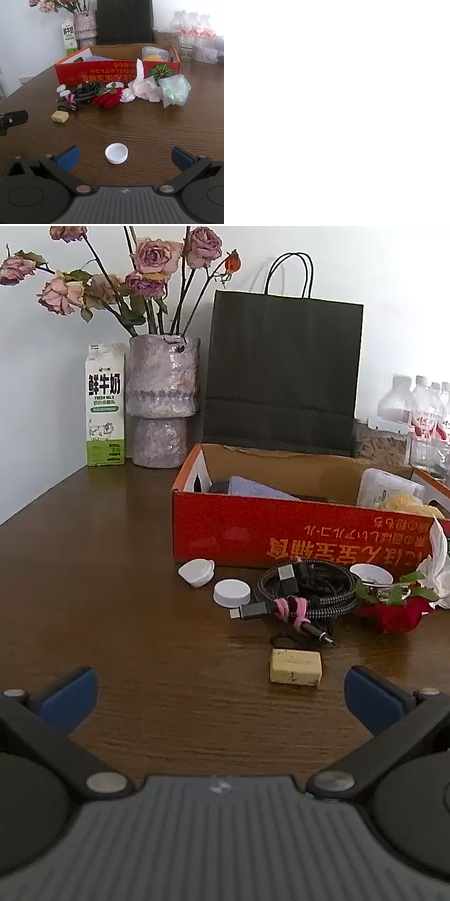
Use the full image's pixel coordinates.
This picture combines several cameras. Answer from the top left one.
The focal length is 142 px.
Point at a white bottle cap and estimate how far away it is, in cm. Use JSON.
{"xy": [116, 153], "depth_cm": 19.2}
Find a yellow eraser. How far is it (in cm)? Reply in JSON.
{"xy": [60, 116], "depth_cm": 25.2}
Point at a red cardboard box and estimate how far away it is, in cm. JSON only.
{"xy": [118, 73], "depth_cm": 32.5}
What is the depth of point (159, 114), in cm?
25.8
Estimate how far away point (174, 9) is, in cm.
52.2
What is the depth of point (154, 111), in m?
0.267
